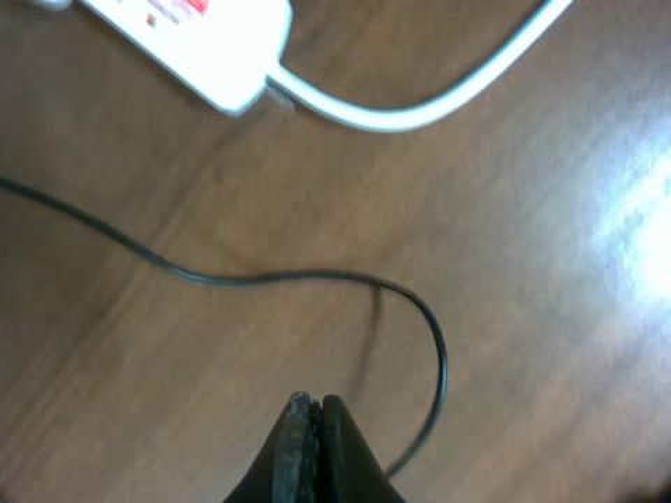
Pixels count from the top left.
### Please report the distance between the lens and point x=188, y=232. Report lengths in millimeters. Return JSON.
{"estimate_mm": 269}

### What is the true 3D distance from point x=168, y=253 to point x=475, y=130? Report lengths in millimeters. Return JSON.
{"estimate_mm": 191}

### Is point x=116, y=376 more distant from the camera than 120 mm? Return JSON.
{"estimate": true}

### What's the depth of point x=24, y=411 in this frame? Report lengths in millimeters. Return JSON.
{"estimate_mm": 295}

